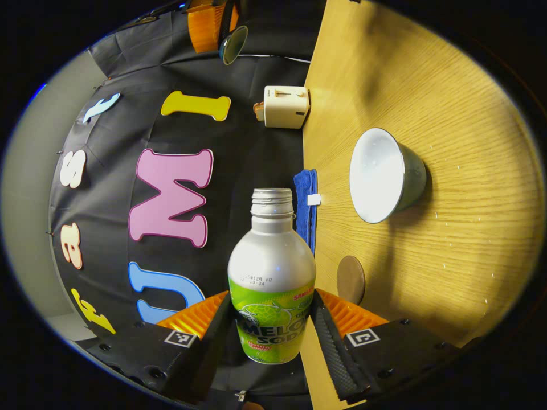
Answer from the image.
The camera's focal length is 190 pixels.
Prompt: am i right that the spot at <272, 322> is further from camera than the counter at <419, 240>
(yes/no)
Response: No

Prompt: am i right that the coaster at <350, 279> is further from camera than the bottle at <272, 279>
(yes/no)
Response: Yes

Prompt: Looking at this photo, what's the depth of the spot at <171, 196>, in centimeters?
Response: It's roughly 54.6 cm from the lens.

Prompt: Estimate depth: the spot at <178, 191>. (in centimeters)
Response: The spot at <178, 191> sits about 55.0 cm away.

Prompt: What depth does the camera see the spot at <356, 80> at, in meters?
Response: Roughly 0.209 m from the viewpoint.

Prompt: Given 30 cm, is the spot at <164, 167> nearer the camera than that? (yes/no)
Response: No

